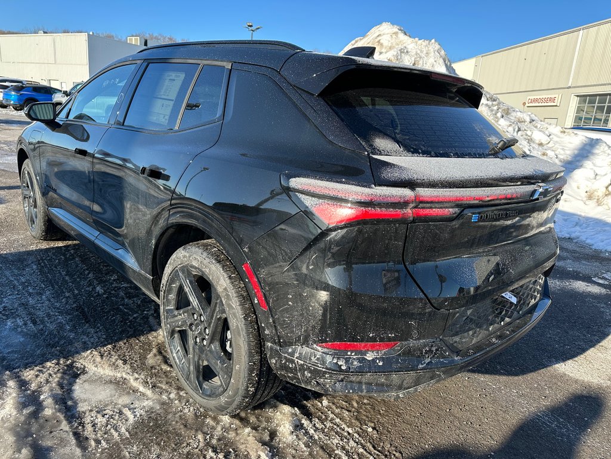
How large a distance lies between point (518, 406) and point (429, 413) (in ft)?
1.92

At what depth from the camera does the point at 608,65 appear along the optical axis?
104 ft

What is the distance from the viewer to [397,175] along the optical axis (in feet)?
5.35

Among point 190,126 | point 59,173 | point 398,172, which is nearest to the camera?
point 398,172

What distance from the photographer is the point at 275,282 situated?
1.77 m

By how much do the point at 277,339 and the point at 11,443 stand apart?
4.36ft

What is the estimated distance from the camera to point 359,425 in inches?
88.6

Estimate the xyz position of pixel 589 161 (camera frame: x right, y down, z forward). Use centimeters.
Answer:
(639, -154, 955)

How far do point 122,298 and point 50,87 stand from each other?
28.8m

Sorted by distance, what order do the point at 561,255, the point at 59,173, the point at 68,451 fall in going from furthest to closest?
the point at 561,255 → the point at 59,173 → the point at 68,451

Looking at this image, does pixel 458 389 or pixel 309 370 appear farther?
pixel 458 389

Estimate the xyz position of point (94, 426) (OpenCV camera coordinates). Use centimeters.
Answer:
(-105, 98, 210)

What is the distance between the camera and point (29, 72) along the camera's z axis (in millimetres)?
51625

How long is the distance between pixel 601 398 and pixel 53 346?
11.5 feet

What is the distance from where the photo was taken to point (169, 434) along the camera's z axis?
6.84 ft

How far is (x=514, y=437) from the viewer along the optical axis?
7.45ft

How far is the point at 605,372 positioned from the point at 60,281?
427 cm

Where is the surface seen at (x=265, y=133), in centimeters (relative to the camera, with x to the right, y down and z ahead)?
(-19, -45, 200)

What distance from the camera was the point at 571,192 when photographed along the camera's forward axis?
27.0 feet

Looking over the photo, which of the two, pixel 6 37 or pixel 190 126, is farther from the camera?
pixel 6 37

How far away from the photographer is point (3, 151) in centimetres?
1048

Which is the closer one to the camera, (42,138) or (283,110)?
(283,110)

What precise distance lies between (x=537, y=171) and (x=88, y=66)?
173 ft
